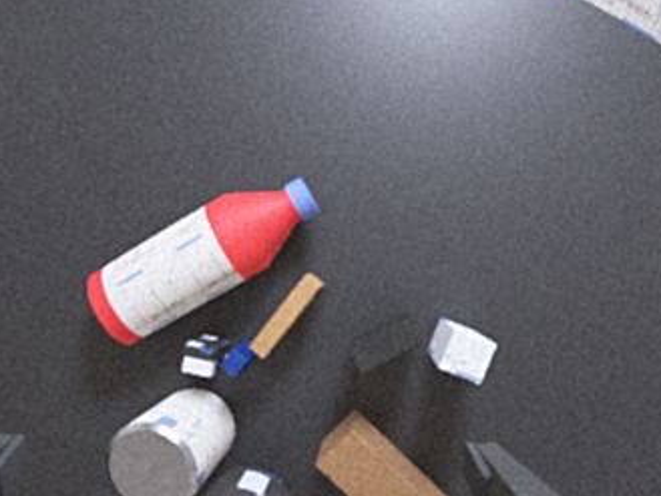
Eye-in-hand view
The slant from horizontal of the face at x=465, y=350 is 0°.
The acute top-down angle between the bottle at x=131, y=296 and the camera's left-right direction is 29°.
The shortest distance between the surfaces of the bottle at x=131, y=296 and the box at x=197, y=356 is 2 centimeters.
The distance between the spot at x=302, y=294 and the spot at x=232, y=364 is 7 centimeters.
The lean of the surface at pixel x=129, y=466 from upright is 90°.
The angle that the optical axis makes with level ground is 86°.
